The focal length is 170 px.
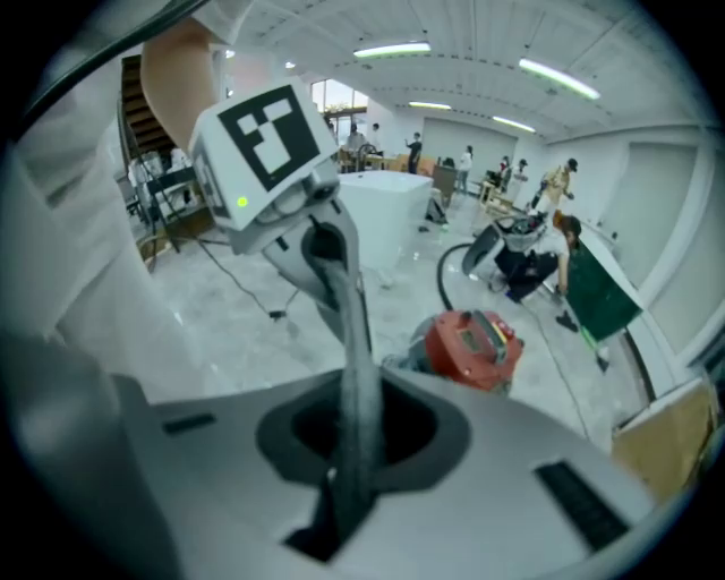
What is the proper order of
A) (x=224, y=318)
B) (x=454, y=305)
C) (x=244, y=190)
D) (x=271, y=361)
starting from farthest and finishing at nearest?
(x=454, y=305) > (x=224, y=318) > (x=271, y=361) > (x=244, y=190)

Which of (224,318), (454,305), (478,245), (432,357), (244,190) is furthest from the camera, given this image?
(478,245)

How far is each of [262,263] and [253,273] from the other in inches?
5.27

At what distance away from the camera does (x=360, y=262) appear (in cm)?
126.5

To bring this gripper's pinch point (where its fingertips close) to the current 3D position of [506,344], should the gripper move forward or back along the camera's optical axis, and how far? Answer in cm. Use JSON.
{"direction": "forward", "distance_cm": 23.2}

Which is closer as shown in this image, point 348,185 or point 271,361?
point 271,361

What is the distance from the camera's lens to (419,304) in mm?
1019

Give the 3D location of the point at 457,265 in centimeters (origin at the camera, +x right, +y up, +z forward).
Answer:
(78.7, 17.3, 138.4)

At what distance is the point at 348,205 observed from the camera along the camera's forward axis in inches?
40.42

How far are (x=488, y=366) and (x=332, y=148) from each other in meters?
0.429

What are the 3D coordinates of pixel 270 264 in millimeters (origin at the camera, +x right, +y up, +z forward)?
(-758, 165, 1229)

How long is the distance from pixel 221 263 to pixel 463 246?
7.771 ft

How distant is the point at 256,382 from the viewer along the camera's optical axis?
0.596 meters

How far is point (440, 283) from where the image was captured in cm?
114.0

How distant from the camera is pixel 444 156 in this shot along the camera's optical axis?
5097 mm

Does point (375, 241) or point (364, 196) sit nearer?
point (364, 196)

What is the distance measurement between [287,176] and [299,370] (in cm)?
76.1

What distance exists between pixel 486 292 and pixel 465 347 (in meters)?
1.063

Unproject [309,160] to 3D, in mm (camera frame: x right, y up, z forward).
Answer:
(-38, 84, 97)

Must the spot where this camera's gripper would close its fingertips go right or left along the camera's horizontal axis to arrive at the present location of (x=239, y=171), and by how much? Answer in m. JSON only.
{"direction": "left", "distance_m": 0.064}

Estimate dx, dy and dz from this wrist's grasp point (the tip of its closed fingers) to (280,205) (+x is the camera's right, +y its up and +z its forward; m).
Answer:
(-0.056, 0.111, 0.004)

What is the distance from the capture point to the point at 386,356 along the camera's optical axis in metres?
0.746

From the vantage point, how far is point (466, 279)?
4.073 ft

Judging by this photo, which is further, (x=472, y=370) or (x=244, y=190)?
(x=472, y=370)

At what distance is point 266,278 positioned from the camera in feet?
3.635

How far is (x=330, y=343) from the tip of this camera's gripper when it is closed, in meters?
0.731

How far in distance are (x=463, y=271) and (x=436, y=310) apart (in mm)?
575
